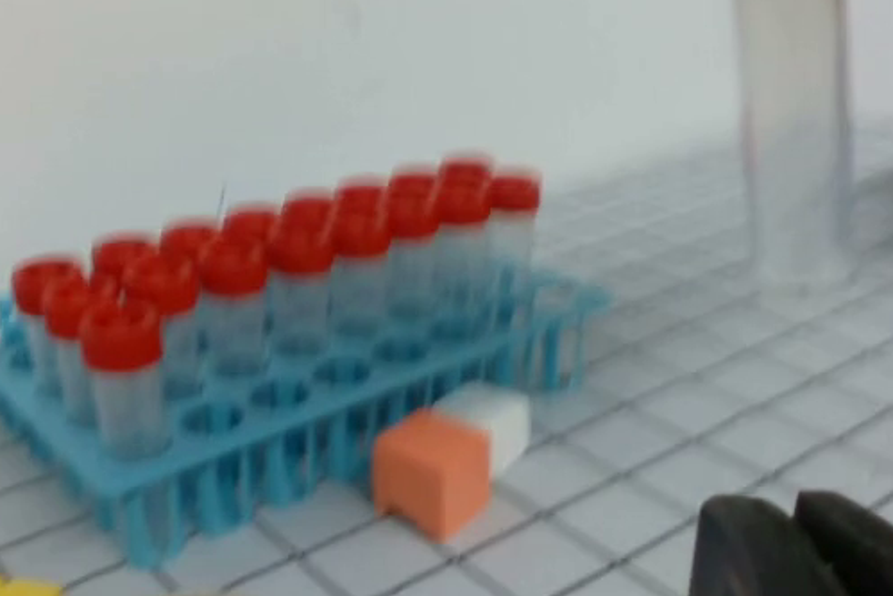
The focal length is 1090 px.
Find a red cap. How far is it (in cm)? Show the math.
Location: (119, 332)
Opposite edges: (79, 335), (160, 335)
Size in pixels = 160 - 79 = 81 px
Real size ≈ 2.8 cm
Distance from the camera = focal length · real size / size in pixels = 1090 · 2.8 / 81 = 37.7 cm
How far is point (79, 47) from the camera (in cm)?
61.1
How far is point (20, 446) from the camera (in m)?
0.53
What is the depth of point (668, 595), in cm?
40.8
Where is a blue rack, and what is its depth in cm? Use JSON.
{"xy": [258, 439], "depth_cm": 43.1}
